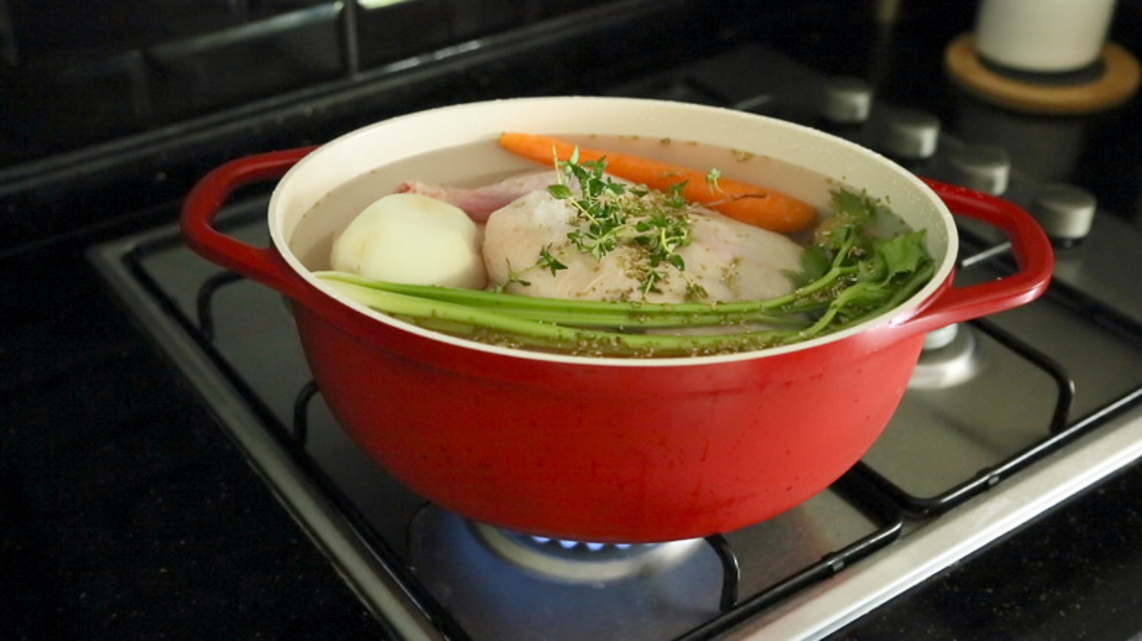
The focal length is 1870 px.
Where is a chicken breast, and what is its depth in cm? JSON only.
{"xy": [624, 267], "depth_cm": 79.9}
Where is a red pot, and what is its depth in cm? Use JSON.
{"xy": [586, 403], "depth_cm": 70.1}
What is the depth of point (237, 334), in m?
0.965
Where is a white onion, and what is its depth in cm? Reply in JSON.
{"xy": [412, 243], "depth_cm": 81.6}
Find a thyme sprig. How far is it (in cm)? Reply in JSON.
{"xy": [622, 218], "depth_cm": 82.1}
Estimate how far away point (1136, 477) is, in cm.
89.0
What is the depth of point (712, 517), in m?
0.754
